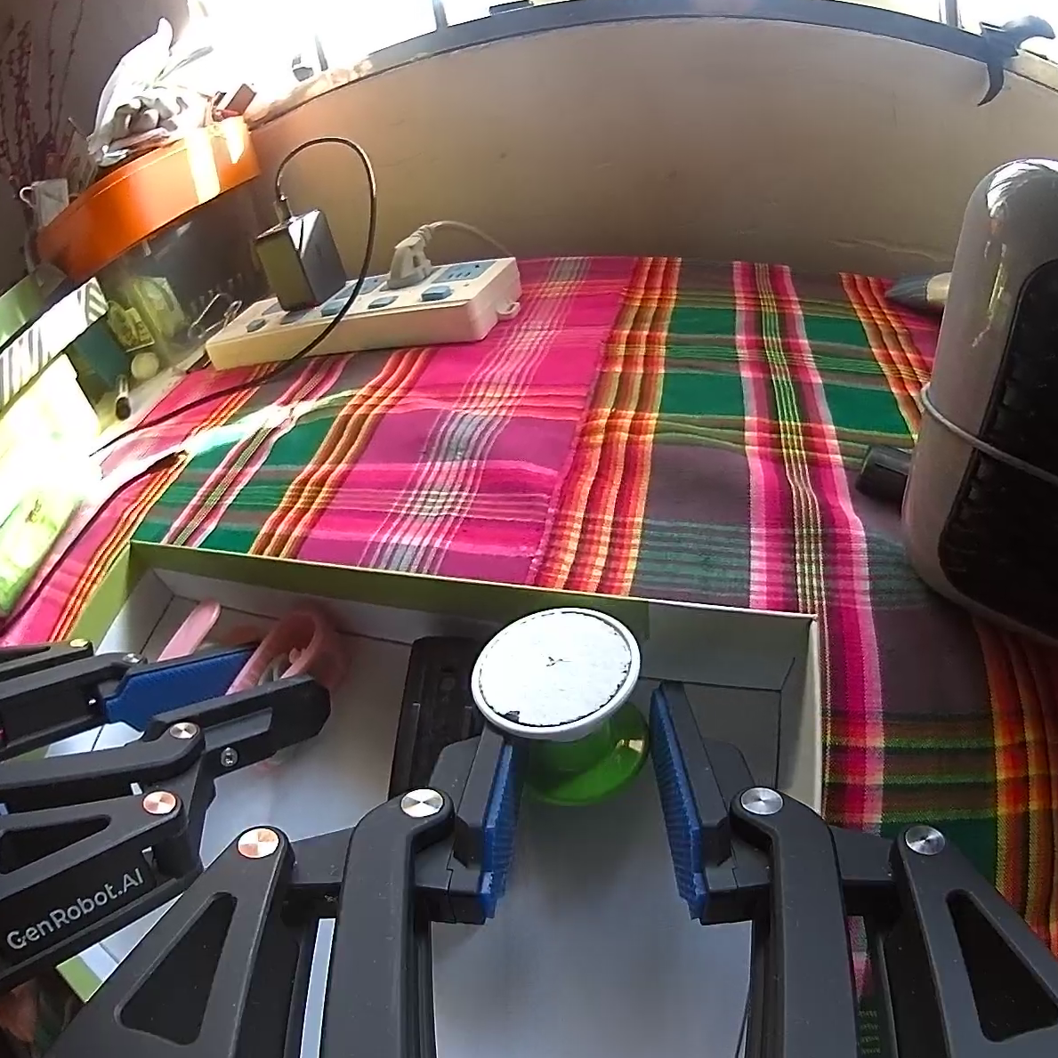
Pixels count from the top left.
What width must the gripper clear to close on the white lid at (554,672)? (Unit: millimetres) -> 33
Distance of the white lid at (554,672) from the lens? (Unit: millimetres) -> 104
